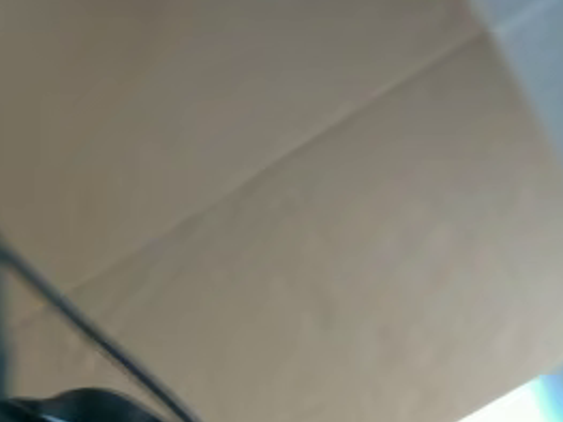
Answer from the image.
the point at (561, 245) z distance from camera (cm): 89
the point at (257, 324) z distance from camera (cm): 88
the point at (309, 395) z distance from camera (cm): 89
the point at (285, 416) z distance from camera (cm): 89
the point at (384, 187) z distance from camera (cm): 87
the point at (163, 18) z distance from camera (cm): 84
